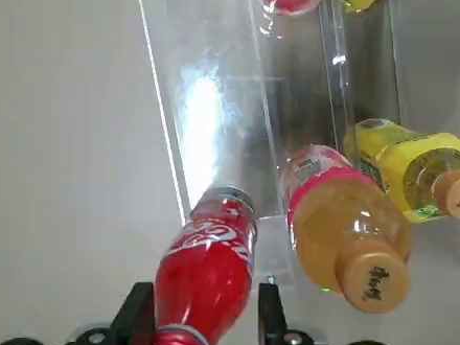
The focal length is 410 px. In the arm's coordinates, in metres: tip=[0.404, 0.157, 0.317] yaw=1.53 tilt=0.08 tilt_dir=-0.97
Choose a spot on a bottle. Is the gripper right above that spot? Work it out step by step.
Bottle: pixel (350, 238)
Going straight down, the gripper lands at: (214, 275)
Offset right in the image ≈ 0.065 m
Offset up in the image ≈ 0.010 m
Image right, in the arm's axes = (cos(yaw), sin(yaw)) = (cos(1.53), sin(1.53)) = (0.041, 0.999)
Image up, in the arm's axes = (-sin(yaw), cos(yaw)) = (-0.999, 0.041)
Move = offset right * image right + offset up * image up = 0.065 * (0.041, 0.999) + 0.010 * (-0.999, 0.041) = (-0.007, 0.065) m
Target = tip + move = (0.404, 0.157) + (-0.007, 0.065) = (0.397, 0.222) m
Length of the move = sqrt((-0.007)^2 + 0.065^2) = 0.065 m
Lined up (within 0.02 m)? 0.065 >= 0.02, so no
